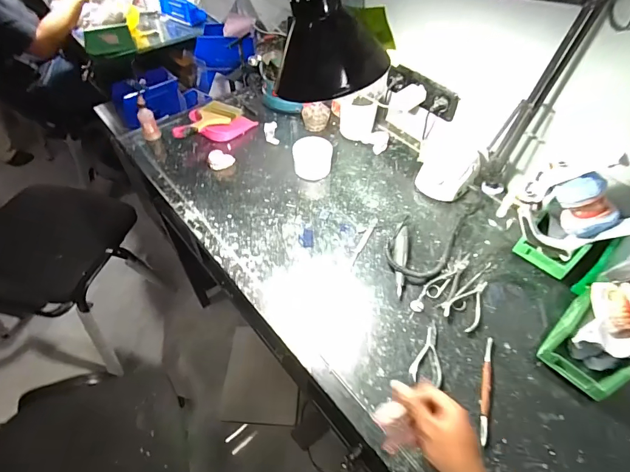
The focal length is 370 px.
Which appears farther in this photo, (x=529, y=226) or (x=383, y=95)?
(x=383, y=95)

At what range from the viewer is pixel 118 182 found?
185.8cm

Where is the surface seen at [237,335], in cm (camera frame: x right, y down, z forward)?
(-30.3, 38.9, 145.0)

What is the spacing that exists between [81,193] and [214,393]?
88.1 centimetres

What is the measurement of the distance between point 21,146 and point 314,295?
2.156 m

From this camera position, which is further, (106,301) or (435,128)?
(106,301)

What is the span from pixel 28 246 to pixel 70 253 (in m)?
0.124

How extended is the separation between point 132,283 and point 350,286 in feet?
3.850

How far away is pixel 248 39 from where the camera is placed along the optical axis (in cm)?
119.1

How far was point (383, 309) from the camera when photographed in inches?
27.44

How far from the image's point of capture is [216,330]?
152.4 centimetres

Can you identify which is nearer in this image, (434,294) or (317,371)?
(317,371)

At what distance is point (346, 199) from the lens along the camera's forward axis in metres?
0.875

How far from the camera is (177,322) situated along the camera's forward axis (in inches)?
59.08

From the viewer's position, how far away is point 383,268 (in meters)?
0.757

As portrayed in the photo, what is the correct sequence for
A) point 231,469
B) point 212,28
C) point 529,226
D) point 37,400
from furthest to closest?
point 212,28 → point 231,469 → point 37,400 → point 529,226

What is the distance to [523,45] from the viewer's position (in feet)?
2.319

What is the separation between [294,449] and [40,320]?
3.650ft

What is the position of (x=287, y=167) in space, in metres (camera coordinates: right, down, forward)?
(-0.070, -0.174, 0.940)

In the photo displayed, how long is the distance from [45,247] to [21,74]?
2.968 ft

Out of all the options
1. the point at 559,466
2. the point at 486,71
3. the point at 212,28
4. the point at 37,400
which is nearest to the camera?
the point at 559,466

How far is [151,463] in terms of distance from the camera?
0.826 m

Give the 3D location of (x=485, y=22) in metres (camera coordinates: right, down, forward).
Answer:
(0.365, -0.459, 0.797)
